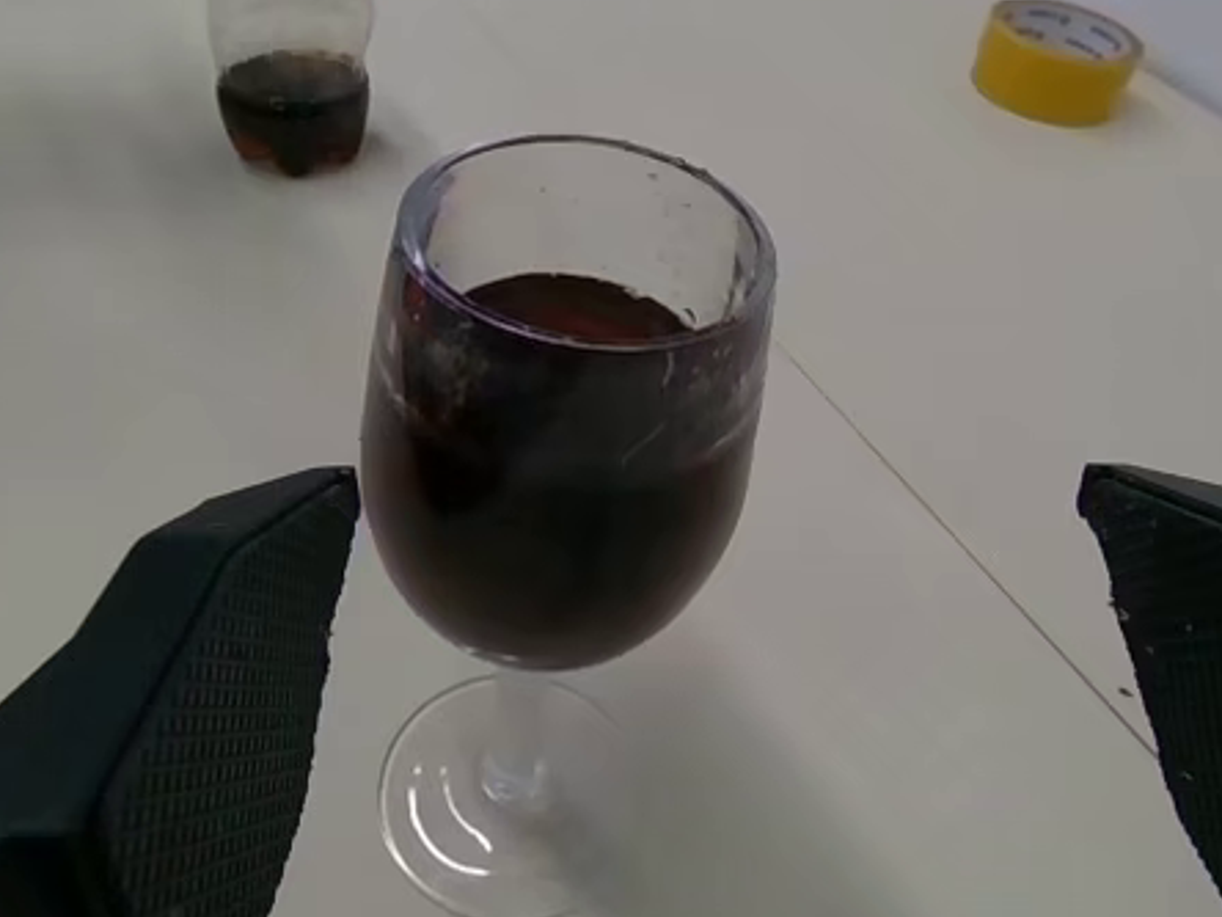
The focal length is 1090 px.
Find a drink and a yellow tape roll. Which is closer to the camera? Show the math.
Drink: at (290, 106), depth ≈ 43.4 cm
Yellow tape roll: at (1055, 64), depth ≈ 60.2 cm
Comparison: 43.4 < 60.2
Closer to the camera: drink
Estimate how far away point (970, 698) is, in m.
0.305
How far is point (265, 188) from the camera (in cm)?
44.4
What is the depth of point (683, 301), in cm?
19.0
